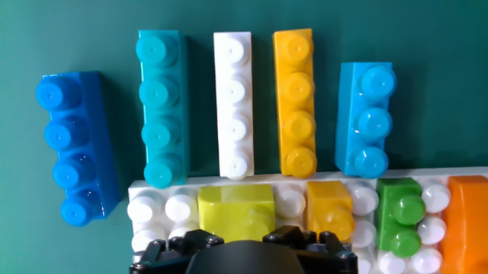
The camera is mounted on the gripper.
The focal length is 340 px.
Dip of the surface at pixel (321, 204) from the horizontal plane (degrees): 26
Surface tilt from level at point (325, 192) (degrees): 83
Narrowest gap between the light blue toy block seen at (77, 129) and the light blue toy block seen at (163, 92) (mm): 45
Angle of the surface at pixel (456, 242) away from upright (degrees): 7
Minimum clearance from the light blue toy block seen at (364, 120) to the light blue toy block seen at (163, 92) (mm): 130
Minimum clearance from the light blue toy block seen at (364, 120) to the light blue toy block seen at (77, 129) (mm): 203
